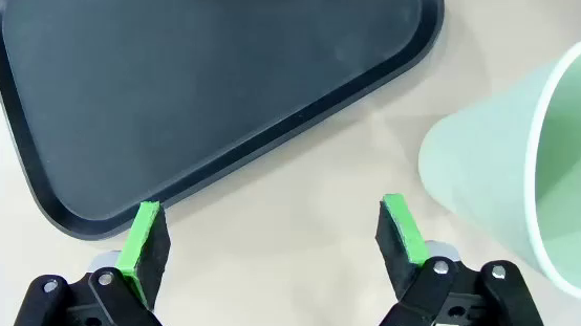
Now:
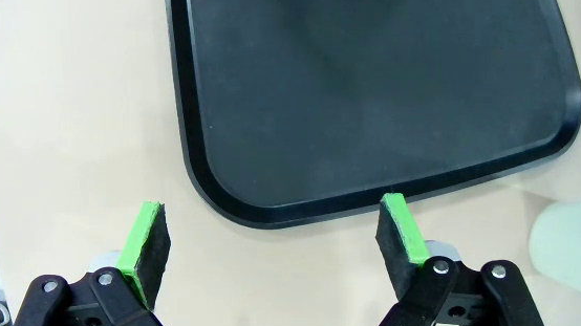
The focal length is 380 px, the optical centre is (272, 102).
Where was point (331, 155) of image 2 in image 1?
[142, 153]
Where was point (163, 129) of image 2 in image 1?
[21, 175]
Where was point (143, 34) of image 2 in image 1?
out of view
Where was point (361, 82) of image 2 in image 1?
[150, 72]
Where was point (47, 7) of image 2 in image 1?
out of view
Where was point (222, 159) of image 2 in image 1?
[63, 186]
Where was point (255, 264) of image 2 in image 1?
hidden
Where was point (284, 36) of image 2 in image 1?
[79, 58]
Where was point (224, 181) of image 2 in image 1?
[70, 205]
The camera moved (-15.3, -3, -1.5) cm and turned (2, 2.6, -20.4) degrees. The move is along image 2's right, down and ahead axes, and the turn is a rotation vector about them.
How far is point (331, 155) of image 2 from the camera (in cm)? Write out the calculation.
Same point in image 1: (142, 153)
Lens distortion: too large to triangulate
Estimated depth ≈ 26.6 cm
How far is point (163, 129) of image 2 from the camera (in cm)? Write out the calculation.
Same point in image 1: (21, 175)
Lens distortion: too large to triangulate
Estimated depth ≈ 27.3 cm
